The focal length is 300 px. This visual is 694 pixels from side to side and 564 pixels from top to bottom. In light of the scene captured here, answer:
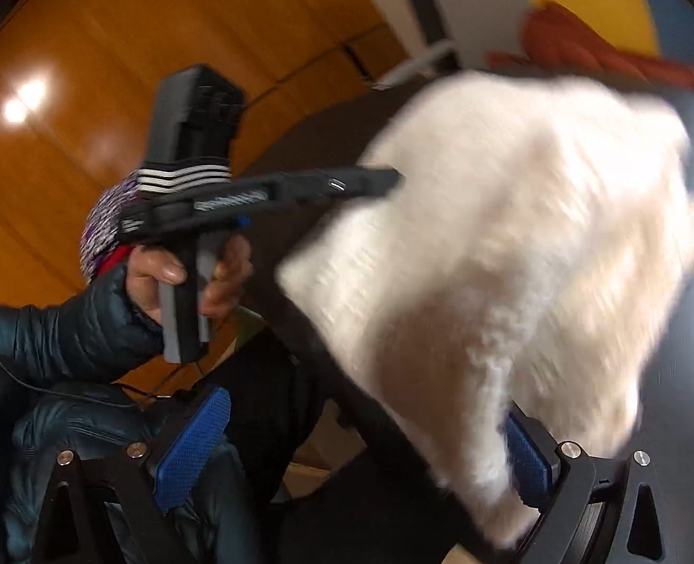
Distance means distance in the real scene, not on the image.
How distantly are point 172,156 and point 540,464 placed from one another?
221mm

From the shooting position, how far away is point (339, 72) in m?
1.121

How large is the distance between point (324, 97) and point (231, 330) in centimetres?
112.6

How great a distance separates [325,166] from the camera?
46.8cm

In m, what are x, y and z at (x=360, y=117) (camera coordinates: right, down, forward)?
(0.027, -0.342, 0.549)

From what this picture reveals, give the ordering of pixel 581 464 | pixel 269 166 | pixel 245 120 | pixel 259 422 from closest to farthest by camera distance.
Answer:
1. pixel 581 464
2. pixel 259 422
3. pixel 269 166
4. pixel 245 120

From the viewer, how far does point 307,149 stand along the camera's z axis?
0.625m

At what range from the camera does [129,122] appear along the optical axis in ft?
2.358

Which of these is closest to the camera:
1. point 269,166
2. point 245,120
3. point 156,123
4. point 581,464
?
point 581,464

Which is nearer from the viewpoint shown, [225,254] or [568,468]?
[568,468]

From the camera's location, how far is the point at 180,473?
0.064 meters

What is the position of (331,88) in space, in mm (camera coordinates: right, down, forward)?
(-75, -875, 1134)

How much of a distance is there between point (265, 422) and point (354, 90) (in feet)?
4.540

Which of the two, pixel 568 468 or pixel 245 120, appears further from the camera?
pixel 245 120

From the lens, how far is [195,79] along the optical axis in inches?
5.22

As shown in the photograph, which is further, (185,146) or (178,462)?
(185,146)

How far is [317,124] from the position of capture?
2.450 feet

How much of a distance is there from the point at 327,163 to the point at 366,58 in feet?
3.770

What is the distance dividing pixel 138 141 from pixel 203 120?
98.0 cm

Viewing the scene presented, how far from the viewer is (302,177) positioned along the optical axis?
0.492 ft

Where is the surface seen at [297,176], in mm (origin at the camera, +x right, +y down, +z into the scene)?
(-26, -57, 150)

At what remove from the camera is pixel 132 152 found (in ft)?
2.514

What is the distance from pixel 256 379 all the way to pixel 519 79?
0.636 m
